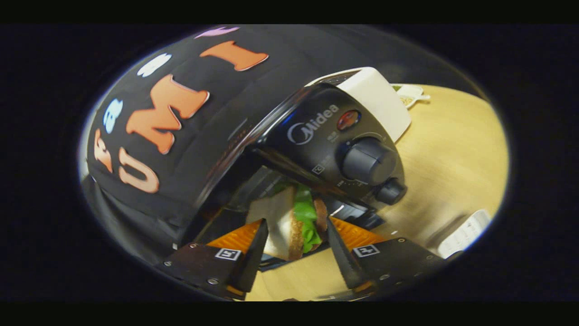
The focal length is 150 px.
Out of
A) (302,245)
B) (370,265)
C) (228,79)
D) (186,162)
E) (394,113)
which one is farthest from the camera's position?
(186,162)

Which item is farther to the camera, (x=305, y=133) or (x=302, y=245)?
(x=302, y=245)

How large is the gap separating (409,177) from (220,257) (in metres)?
0.239

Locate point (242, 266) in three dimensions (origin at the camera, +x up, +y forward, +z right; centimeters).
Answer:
(-6.4, 6.3, -2.9)

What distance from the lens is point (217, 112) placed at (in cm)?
41.2

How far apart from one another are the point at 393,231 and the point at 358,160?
0.144 metres

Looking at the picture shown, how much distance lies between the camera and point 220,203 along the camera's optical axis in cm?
10.4

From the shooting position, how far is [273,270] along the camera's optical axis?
9.84 inches

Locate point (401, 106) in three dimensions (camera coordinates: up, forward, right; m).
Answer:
(0.123, 0.180, 0.185)

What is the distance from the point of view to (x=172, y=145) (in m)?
0.414

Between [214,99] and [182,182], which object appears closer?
[214,99]

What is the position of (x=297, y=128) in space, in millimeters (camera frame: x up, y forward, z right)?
(26, 82, 3)

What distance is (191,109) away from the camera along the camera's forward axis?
372 millimetres

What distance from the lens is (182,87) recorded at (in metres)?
0.309

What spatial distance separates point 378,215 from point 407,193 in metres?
0.056

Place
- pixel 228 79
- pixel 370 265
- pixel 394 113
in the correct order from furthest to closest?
pixel 228 79
pixel 394 113
pixel 370 265

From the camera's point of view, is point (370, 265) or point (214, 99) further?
point (214, 99)

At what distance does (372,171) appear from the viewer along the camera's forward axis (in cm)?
8.6

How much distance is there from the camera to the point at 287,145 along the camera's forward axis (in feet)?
0.278

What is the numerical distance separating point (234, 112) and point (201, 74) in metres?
0.212

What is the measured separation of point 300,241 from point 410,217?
0.479 feet

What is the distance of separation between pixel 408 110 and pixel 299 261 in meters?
0.410

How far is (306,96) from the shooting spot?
7.5cm
